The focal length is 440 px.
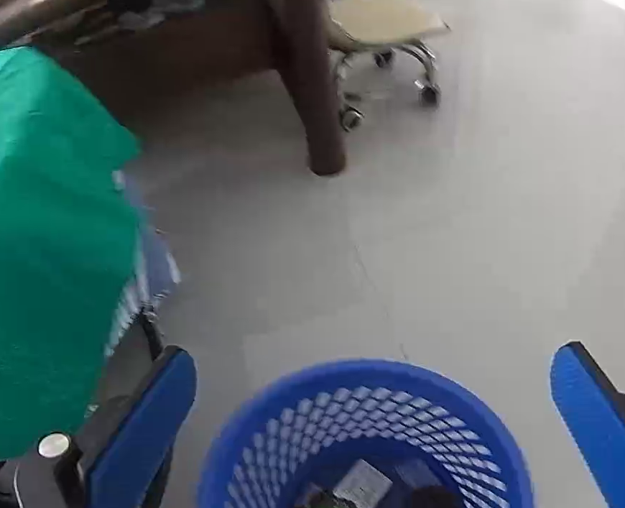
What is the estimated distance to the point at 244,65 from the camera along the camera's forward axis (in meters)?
0.957

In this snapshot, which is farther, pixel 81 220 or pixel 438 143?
pixel 438 143

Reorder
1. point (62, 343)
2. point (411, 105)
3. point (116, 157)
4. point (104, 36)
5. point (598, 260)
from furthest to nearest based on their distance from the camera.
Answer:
1. point (411, 105)
2. point (104, 36)
3. point (598, 260)
4. point (116, 157)
5. point (62, 343)

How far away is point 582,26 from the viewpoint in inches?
51.56

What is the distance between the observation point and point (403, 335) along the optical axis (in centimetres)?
63.7

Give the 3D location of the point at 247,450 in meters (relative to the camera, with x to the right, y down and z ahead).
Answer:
(-0.059, 0.167, 0.351)

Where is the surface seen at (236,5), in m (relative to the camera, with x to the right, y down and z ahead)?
(-0.182, -0.540, 0.856)

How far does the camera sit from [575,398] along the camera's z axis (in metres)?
0.088

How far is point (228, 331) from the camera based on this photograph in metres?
0.674

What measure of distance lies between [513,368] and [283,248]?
42.4 cm

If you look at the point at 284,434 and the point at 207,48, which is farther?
the point at 207,48

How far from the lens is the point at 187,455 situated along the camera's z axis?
55.6cm

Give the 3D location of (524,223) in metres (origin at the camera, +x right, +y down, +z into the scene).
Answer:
(0.386, -0.053, 0.741)

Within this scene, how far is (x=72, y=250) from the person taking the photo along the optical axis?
0.849ft

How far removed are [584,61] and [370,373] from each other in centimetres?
132.0

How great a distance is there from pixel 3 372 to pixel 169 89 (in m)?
0.851

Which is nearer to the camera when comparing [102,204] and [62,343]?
[62,343]

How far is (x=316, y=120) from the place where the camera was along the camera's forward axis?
2.584ft

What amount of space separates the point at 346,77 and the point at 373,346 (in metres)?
0.750

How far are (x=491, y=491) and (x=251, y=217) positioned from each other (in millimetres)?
628

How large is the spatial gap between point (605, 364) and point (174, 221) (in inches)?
31.60

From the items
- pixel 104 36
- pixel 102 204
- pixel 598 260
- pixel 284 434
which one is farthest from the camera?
pixel 104 36

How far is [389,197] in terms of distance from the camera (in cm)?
81.3
